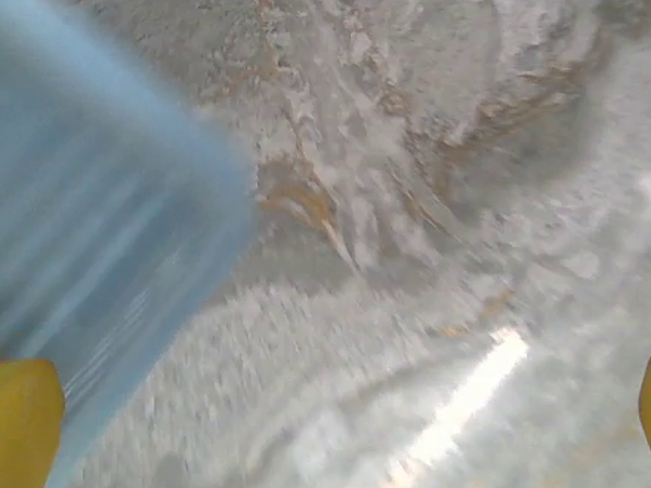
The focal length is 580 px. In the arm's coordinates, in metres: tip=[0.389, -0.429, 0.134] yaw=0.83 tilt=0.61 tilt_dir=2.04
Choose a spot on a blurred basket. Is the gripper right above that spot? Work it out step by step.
Blurred basket: pixel (21, 200)
Spot straight below the gripper: (268, 309)
Error right in the image ≈ -0.080 m
Error up in the image ≈ 0.036 m
Image right, in the arm's axes = (cos(yaw), sin(yaw)) = (cos(0.83), sin(0.83)) = (0.675, 0.738)
Image up, in the arm's axes = (-sin(yaw), cos(yaw)) = (-0.738, 0.675)
Move = error right · image right + error up · image up = -0.080 · (0.675, 0.738) + 0.036 · (-0.738, 0.675) = (-0.081, -0.035) m
Goal = tip + move = (0.389, -0.429) + (-0.081, -0.035) = (0.308, -0.464) m
Length of the move = √((-0.081)² + (-0.035)²) = 0.088 m
Lined up (within 0.02 m)? 0.088 ≥ 0.02, so no
